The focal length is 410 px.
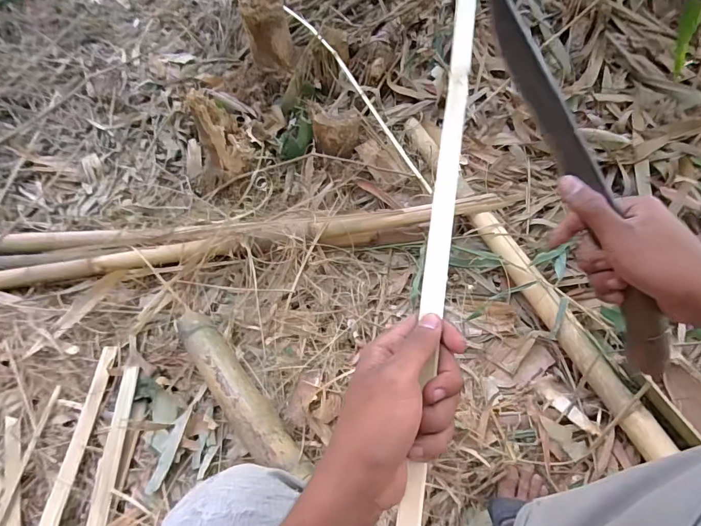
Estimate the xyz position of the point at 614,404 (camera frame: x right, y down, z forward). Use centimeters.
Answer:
(41.3, 22.1, 60.8)

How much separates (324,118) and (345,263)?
1.207ft

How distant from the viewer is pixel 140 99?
149.5 cm

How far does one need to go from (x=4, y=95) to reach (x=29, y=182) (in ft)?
1.458

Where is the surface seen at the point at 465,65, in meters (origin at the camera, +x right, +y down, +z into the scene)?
(0.108, -0.183, 0.373)

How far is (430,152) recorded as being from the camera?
1.020 metres

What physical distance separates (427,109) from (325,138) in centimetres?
31.1

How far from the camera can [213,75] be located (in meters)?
1.490

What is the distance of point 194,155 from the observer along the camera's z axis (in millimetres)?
1286

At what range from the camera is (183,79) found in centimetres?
156.5

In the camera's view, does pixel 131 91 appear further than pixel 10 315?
Yes

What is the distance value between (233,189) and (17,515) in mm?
761

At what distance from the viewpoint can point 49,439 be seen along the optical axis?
0.763 meters

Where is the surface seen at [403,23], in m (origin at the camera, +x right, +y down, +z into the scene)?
(0.166, -0.730, 1.242)

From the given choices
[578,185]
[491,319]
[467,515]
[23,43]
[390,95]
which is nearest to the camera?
[578,185]

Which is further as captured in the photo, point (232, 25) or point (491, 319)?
point (232, 25)

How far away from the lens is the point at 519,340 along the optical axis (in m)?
0.759

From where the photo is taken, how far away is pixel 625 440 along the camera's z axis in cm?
61.6

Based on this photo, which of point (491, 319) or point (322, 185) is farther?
point (322, 185)

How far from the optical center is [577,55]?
3.623 ft

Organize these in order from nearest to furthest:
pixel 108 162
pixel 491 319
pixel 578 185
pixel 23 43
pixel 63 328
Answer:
1. pixel 578 185
2. pixel 491 319
3. pixel 63 328
4. pixel 108 162
5. pixel 23 43

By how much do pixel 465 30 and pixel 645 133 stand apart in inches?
36.64

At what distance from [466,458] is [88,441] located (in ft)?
2.131
